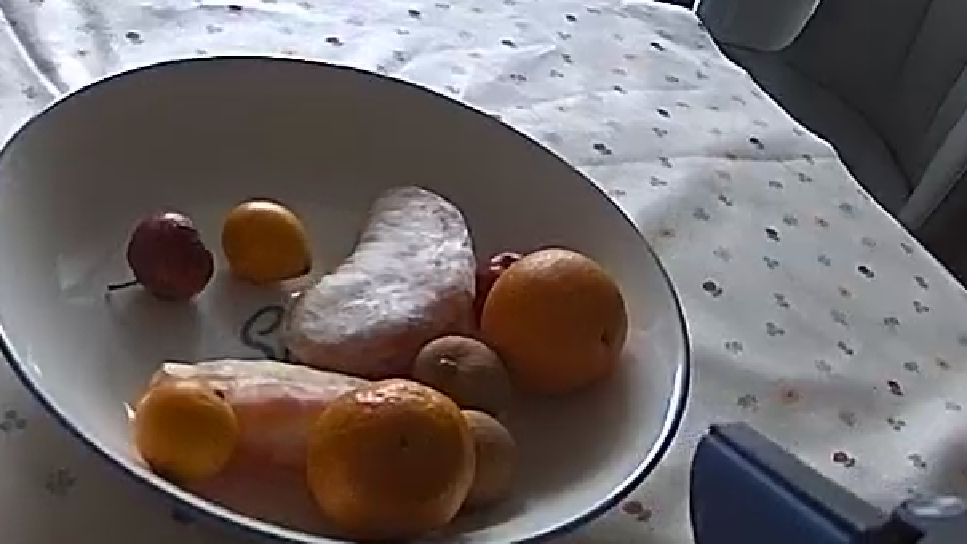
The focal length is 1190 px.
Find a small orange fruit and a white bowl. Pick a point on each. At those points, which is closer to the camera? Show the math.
Small orange fruit: at (550, 309), depth ≈ 33.0 cm
White bowl: at (186, 135), depth ≈ 39.0 cm
Comparison: 33.0 < 39.0
Answer: small orange fruit
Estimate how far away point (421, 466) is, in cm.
27.0
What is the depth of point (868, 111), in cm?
126.3
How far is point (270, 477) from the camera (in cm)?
29.4
